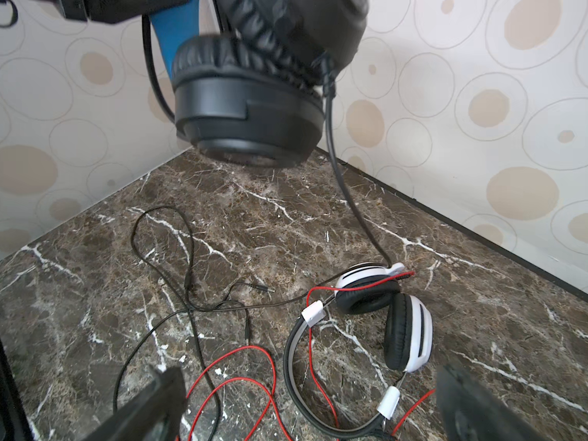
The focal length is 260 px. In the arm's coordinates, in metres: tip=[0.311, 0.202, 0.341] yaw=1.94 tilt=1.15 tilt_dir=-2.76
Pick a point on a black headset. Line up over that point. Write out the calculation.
Black headset: pixel (249, 102)
Spot straight below the gripper: (314, 433)
Gap right in the image ≈ -0.034 m
Gap up in the image ≈ 0.126 m
Image right, in the arm's axes = (cos(yaw), sin(yaw)) = (cos(1.94), sin(1.94)) = (-0.361, 0.933)
Image up, in the arm's axes = (-sin(yaw), cos(yaw)) = (-0.933, -0.361)
Move = gap right × image right + gap up × image up = -0.034 × (-0.361, 0.933) + 0.126 × (-0.933, -0.361) = (-0.105, -0.077) m
Goal = tip + move = (0.311, 0.202) + (-0.105, -0.077) = (0.206, 0.125) m
Length of the move = √((-0.105)² + (-0.077)²) = 0.130 m
Lined up already (within 0.02 m)? 0.130 ≥ 0.02, so no
